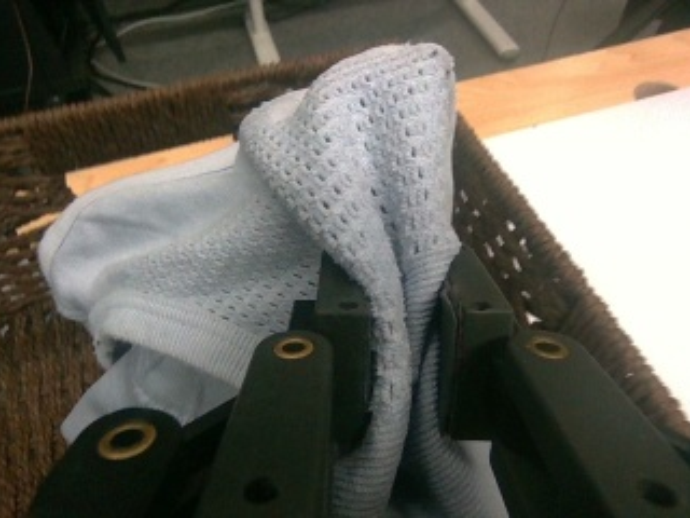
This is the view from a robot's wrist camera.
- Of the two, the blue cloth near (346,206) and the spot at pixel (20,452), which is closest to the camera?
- The blue cloth near (346,206)
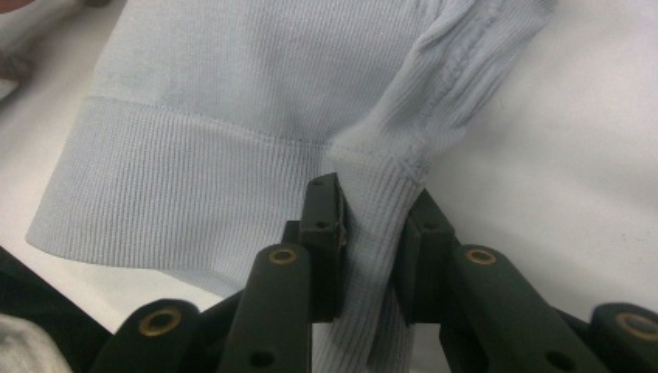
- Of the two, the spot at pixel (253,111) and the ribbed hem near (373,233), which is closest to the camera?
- The ribbed hem near (373,233)
